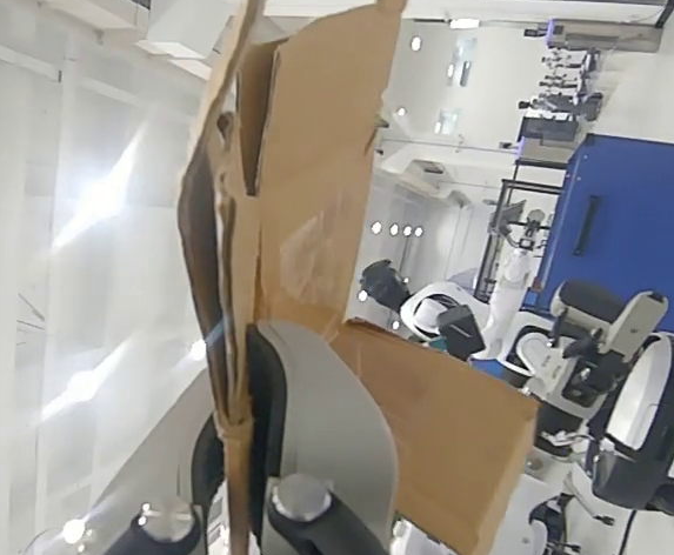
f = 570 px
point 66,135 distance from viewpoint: 5.62 metres
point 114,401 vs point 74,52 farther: point 114,401
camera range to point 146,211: 6.67 metres
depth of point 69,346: 5.98 metres
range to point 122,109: 6.21 metres
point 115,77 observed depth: 6.07 metres
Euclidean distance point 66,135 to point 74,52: 0.82 metres
